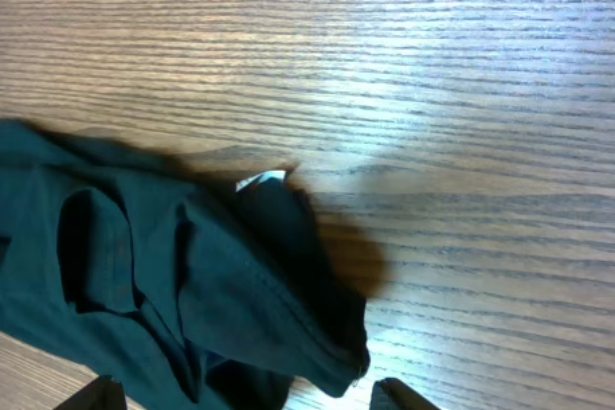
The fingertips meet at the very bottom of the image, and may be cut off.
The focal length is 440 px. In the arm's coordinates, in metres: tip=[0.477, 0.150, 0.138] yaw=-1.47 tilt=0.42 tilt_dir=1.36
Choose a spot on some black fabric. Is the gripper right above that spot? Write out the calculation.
Black fabric: at (122, 256)
Going straight down, the gripper lands at: (359, 232)
Gap right in the image: about -0.111 m
Gap up in the image: about -0.014 m
Image right, in the arm's axes = (cos(yaw), sin(yaw)) = (cos(-1.47), sin(-1.47)) = (0.101, -0.995)
Image up, in the arm's axes = (-sin(yaw), cos(yaw)) = (0.995, 0.101)
Move = gap right * image right + gap up * image up = -0.111 * (0.101, -0.995) + (-0.014) * (0.995, 0.101) = (-0.025, 0.109) m
Target = tip + move = (0.477, 0.150) + (-0.025, 0.109) = (0.452, 0.259) m
Distance to move = sqrt((-0.025)^2 + 0.109^2) = 0.112 m
Lined up (within 0.02 m)? 0.112 >= 0.02, so no
